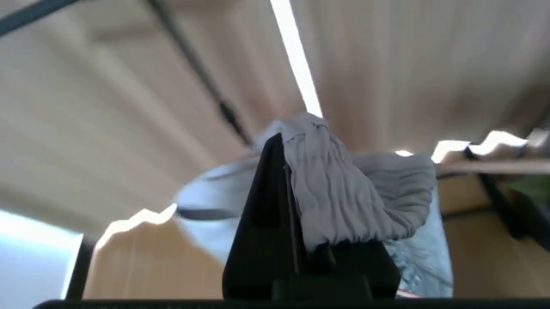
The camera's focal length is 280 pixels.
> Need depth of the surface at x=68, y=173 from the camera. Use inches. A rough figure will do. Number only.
43
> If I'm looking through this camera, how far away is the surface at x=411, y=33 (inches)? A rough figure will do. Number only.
28
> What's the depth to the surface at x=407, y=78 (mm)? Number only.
832
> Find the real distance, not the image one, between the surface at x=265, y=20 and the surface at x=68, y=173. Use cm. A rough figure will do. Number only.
99
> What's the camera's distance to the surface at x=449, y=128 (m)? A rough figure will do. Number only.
1.06
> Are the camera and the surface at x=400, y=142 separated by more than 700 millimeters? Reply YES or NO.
YES
